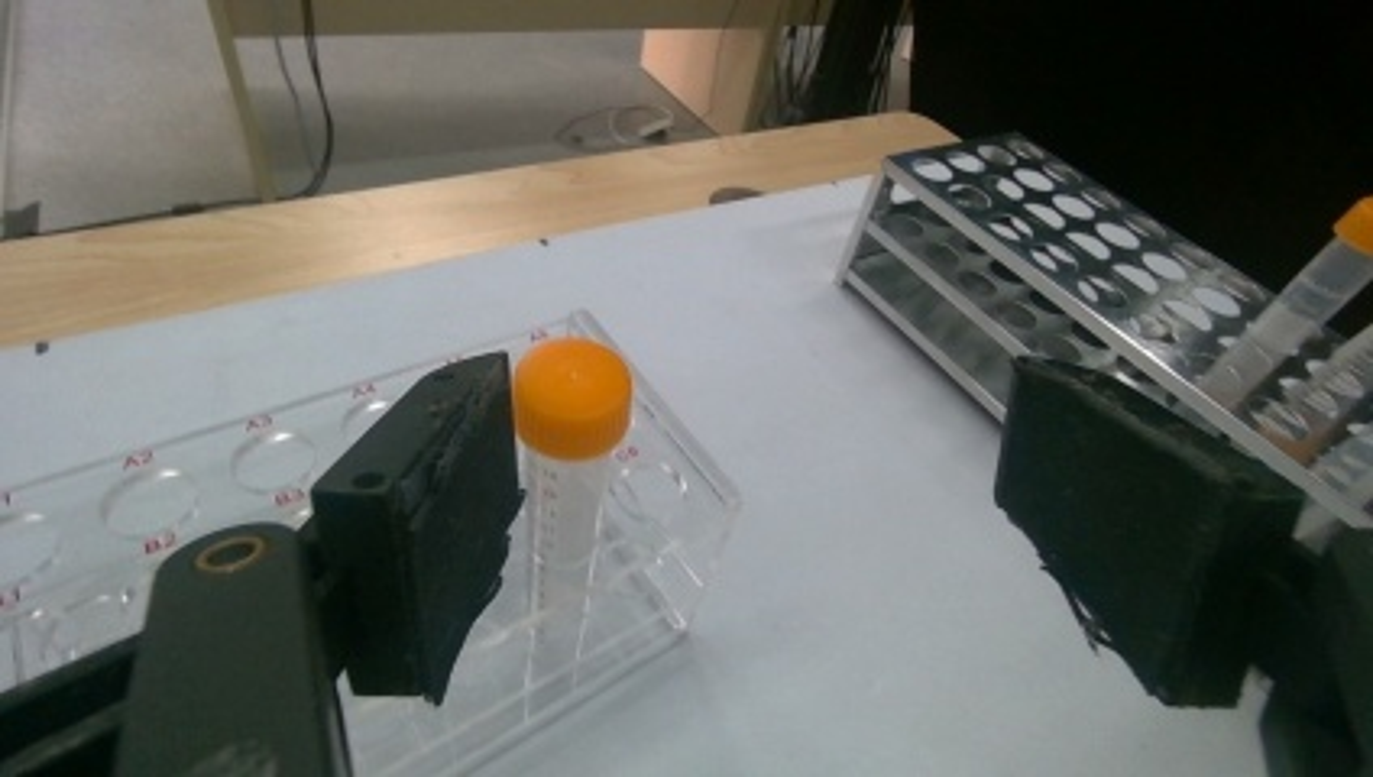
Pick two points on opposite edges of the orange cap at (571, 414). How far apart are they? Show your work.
Real size ≈ 2.2 cm
Edges: (571, 338), (571, 458)
Size in pixels = 458 - 338 = 120 px
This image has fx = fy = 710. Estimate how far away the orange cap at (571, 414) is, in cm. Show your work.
Depth = focal length · real size / size in pixels = 710 · 2.2 / 120 = 13.0 cm
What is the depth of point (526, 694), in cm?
19.7
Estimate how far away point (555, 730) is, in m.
0.196
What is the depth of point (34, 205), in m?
1.307
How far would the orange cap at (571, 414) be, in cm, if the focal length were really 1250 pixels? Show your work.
Depth = focal length · real size / size in pixels = 1250 · 2.2 / 120 = 22.9 cm
